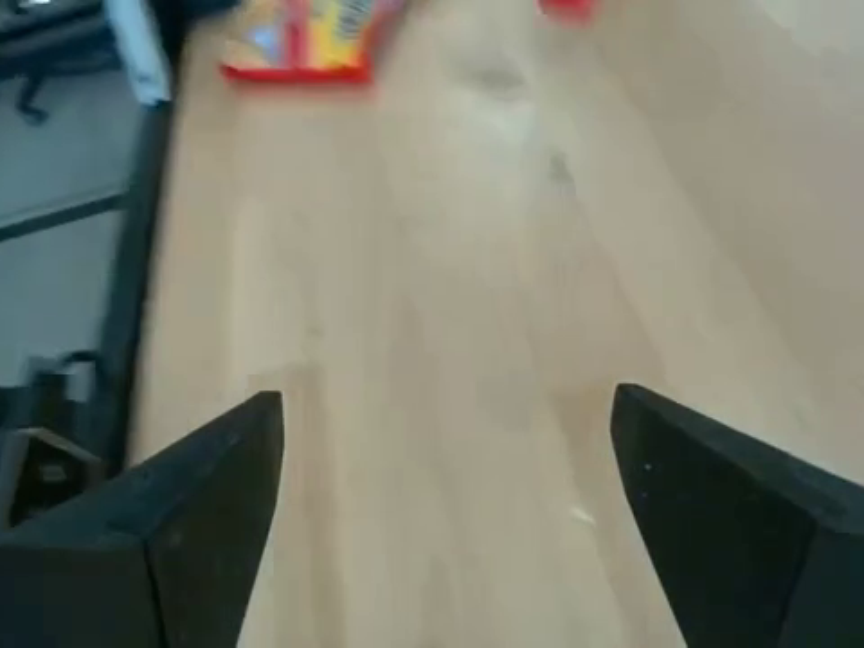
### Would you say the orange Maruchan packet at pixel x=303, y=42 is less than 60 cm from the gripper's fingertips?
Yes.

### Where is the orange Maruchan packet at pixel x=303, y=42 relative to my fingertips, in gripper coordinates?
6.7 cm left, 9.5 cm up, 33.2 cm forward.

